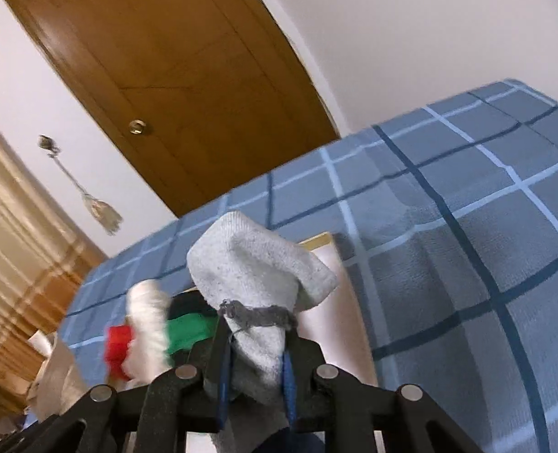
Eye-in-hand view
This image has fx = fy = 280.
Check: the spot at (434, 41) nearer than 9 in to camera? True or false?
False.

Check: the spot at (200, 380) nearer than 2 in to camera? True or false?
False.

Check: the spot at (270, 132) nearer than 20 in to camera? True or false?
False.

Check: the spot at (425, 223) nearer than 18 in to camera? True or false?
True.

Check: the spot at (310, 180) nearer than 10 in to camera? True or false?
False.

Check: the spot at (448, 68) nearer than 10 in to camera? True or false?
False.

